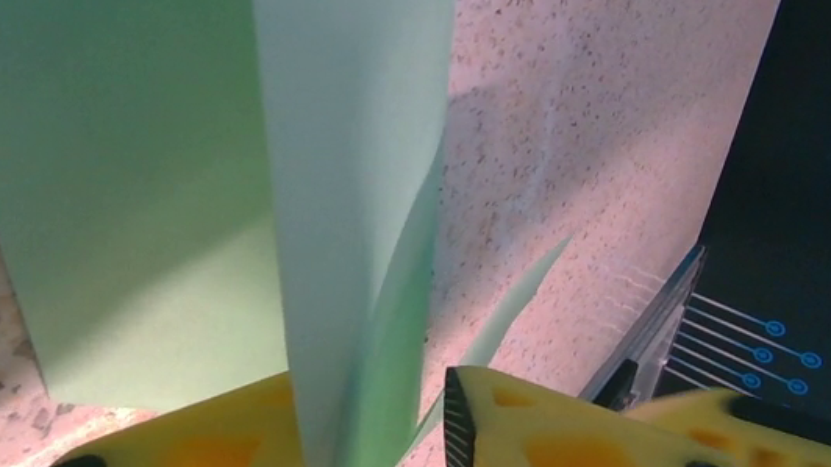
<question>how far left right up down to get on the paper located at column 121, row 78</question>
<answer>left 1.4 inches and up 1.9 inches</answer>
<question>What's the remaining forward stroke to the paper located at column 121, row 78?</question>
<answer>0.3 inches</answer>
